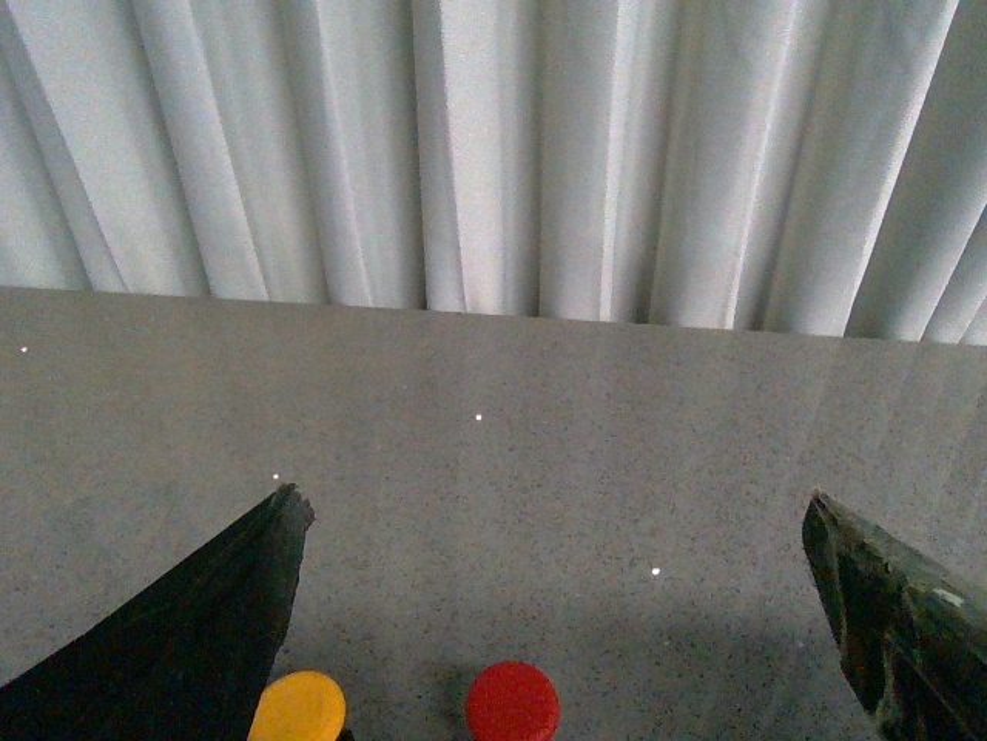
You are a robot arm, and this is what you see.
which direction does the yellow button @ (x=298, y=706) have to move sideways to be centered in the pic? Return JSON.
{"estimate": "right"}
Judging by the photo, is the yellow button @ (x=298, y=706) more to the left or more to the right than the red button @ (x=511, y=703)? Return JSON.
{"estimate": "left"}
